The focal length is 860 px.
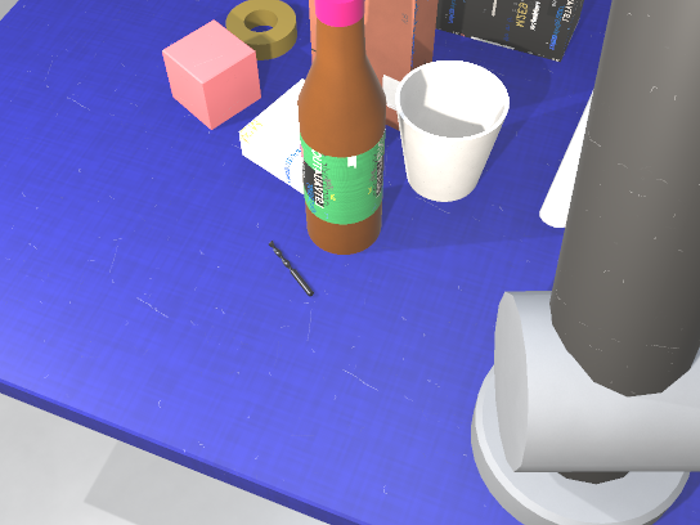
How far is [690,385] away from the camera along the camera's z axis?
0.453 meters

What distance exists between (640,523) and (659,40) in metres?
0.312

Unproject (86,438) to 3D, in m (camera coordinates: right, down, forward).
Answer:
(-0.387, 0.258, 1.243)

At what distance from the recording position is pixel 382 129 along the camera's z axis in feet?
1.910

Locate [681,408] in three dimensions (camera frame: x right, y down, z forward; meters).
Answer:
(0.171, 0.076, 0.454)

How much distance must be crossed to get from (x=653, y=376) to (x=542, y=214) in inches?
10.08

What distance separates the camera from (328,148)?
572 millimetres

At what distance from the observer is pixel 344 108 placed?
54.8cm

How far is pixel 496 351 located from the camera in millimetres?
547

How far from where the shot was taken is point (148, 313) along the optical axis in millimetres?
643

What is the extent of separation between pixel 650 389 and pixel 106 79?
563mm

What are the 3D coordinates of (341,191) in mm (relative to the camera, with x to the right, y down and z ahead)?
(-6, -51, 607)

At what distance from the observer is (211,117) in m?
0.738

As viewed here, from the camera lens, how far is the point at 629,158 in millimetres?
367

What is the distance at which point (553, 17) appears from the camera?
2.484 ft
